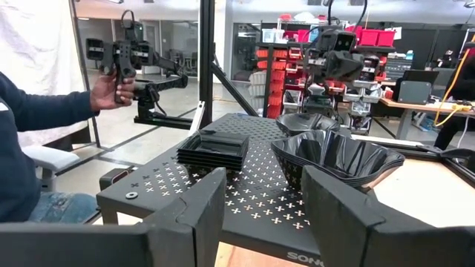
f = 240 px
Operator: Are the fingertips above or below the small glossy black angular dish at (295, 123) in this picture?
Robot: below
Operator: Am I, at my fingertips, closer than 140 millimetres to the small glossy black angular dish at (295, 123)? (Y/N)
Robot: N
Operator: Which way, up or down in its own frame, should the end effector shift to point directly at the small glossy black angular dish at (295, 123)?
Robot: down
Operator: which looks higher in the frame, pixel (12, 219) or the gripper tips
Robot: the gripper tips
